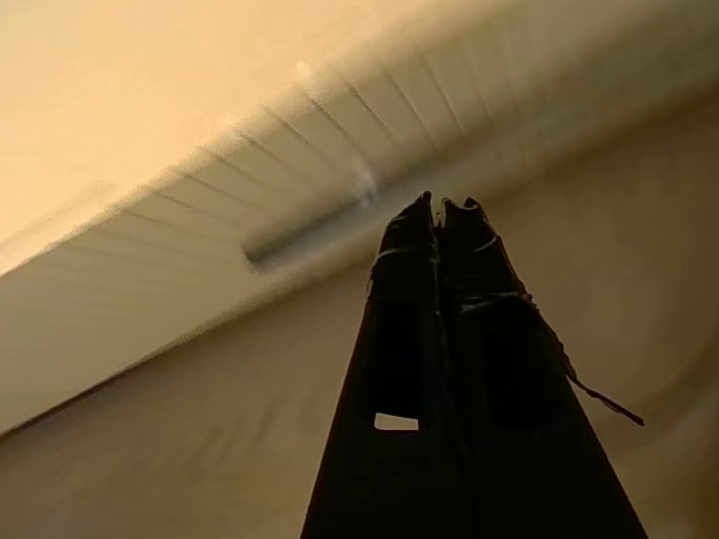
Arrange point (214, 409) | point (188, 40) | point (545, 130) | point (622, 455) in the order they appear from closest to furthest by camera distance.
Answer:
point (188, 40) → point (545, 130) → point (622, 455) → point (214, 409)

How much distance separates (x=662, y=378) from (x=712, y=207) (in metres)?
0.18

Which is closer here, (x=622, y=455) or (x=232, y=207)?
(x=232, y=207)

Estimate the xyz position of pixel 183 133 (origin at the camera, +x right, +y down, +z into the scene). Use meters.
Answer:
(-0.108, -0.084, 0.404)

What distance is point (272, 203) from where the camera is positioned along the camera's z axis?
0.48 metres

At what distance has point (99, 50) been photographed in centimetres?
42.2

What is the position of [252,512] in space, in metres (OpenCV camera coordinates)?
(-0.123, 0.282, 0.770)

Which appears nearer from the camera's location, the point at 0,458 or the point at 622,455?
the point at 622,455

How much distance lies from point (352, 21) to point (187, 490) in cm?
61.7

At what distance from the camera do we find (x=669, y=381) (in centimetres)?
65.2

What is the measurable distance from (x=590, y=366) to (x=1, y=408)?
597 mm

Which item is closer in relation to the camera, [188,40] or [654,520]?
[188,40]

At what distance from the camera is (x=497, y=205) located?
0.73 meters

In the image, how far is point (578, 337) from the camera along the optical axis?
0.69 meters

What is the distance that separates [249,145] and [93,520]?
0.63 metres

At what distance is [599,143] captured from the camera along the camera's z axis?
697 millimetres

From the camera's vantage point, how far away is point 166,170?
40.4 centimetres

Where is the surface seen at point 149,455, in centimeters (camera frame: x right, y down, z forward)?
(-25.9, 23.0, 81.9)

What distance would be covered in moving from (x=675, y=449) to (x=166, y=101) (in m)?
0.57

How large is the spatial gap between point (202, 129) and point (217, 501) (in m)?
0.53

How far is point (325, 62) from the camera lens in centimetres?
38.7

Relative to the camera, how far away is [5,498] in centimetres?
87.2

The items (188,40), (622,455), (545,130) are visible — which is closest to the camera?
(188,40)
